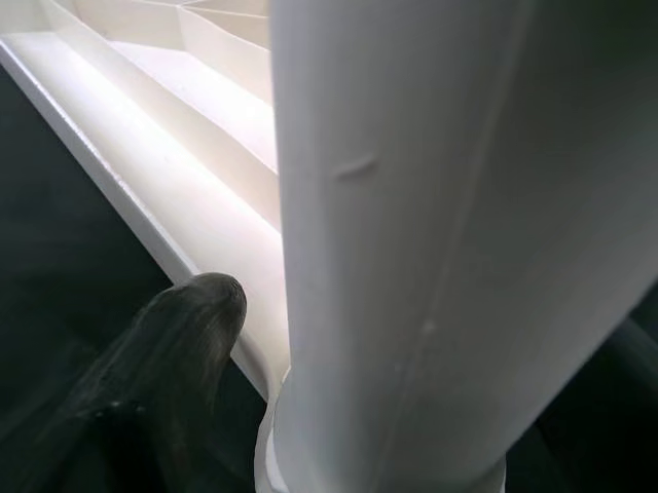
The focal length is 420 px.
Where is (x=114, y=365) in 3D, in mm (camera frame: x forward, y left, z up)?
(59, 30, -18)

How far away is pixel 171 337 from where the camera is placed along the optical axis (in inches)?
2.55

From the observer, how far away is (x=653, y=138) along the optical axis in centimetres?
4.3

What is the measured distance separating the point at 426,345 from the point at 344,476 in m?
0.028

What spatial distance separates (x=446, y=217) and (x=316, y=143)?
0.020 metres

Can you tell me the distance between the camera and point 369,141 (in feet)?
0.168

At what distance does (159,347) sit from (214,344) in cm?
1.1

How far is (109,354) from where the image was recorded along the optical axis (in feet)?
0.201

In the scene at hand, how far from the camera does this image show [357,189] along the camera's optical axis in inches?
2.16

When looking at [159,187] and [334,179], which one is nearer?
[334,179]

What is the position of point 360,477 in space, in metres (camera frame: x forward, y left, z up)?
(0.067, -0.005, -0.038)

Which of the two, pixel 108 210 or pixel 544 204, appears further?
pixel 108 210

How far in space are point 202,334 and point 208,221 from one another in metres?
0.106

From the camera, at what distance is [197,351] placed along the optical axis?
0.067 meters

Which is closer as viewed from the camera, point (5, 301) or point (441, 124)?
point (441, 124)

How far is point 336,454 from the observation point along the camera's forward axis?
0.226 feet

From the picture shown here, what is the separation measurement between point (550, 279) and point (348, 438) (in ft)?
0.127

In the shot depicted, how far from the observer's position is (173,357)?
6.2 centimetres

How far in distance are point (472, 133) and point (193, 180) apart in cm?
16.2

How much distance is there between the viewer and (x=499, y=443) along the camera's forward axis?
6.7 cm

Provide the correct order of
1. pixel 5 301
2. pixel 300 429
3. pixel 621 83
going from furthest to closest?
1. pixel 5 301
2. pixel 300 429
3. pixel 621 83

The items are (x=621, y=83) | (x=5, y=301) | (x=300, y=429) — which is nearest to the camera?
(x=621, y=83)

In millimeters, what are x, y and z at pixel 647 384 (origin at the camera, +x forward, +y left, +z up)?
(58, -44, -20)
